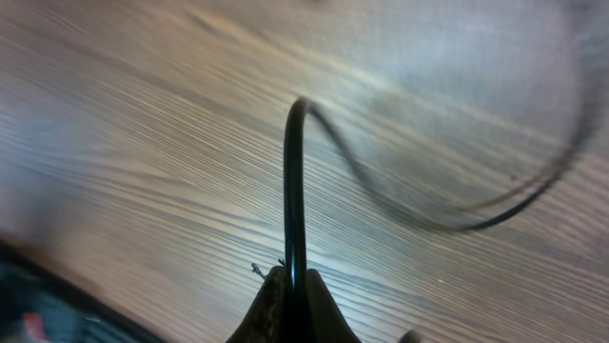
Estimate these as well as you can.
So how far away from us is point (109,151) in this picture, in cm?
around 34.4 cm
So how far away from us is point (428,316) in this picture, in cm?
around 27.7 cm
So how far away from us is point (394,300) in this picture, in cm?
around 28.4 cm
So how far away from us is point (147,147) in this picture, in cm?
around 32.9 cm
